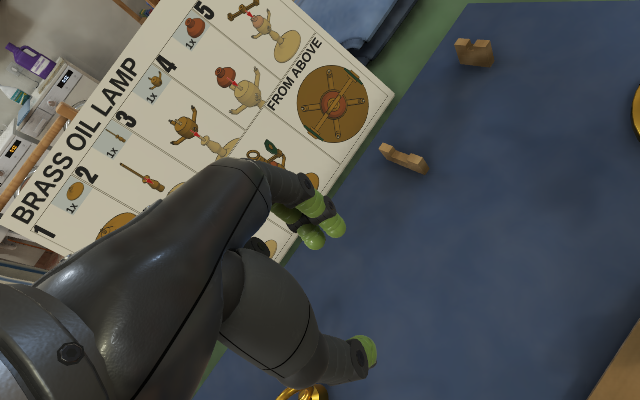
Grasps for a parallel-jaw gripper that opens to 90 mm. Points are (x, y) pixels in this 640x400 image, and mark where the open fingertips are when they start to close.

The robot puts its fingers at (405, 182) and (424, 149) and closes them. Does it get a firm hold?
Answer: Yes

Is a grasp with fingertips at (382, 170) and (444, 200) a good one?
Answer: No

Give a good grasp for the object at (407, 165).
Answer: [[397, 172], [412, 150]]

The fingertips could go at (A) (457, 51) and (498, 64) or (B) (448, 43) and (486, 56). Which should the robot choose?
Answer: A

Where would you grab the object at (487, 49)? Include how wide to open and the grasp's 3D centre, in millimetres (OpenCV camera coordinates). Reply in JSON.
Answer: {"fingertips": [[455, 75], [497, 40]], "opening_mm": 60, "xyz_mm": [191, -173, 397]}

